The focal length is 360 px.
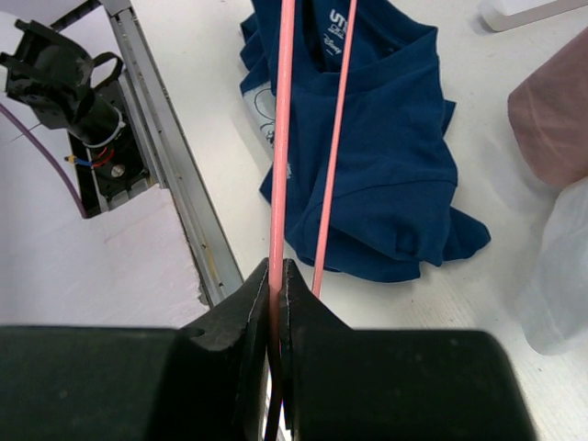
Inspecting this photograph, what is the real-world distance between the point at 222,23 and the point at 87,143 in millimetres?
260

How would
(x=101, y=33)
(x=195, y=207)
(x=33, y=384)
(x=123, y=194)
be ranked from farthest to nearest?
1. (x=101, y=33)
2. (x=123, y=194)
3. (x=195, y=207)
4. (x=33, y=384)

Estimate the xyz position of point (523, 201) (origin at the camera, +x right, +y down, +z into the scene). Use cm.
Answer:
(20.8, -2.2, 32.3)

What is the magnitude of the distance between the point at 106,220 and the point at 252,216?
199 millimetres

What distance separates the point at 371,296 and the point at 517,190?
0.544ft

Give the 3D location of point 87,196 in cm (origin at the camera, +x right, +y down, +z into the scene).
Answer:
(-27.5, -4.0, 47.5)

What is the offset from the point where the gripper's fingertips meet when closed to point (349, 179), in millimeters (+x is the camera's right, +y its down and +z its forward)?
(48, -52, 124)

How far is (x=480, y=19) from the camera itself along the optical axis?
0.407 meters

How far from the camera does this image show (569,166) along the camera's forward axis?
0.251m

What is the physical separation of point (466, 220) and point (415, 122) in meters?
0.095

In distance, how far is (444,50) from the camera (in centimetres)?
40.6

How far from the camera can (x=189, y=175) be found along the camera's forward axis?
45.0 cm

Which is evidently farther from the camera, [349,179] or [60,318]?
[60,318]

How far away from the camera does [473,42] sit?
39.9 cm

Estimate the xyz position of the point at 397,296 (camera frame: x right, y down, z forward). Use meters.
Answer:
(0.093, 0.063, 0.323)

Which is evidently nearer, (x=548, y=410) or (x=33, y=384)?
(x=33, y=384)

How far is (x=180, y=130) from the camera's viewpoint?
48.0 cm

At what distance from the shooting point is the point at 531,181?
32.7 cm

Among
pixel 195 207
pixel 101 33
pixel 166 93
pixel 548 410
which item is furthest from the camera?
pixel 101 33

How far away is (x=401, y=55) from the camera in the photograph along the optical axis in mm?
302

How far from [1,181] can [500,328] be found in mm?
676

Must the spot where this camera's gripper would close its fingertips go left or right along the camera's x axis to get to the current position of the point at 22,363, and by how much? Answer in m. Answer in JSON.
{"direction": "left", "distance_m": 0.018}

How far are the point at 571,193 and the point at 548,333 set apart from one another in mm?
119

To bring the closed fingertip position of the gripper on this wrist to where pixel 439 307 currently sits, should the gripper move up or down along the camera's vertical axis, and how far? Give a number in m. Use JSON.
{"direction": "down", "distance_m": 0.054}

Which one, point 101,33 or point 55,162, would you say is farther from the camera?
point 101,33

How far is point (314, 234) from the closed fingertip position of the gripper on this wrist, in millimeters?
127

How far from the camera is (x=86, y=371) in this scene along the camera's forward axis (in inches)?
1.24
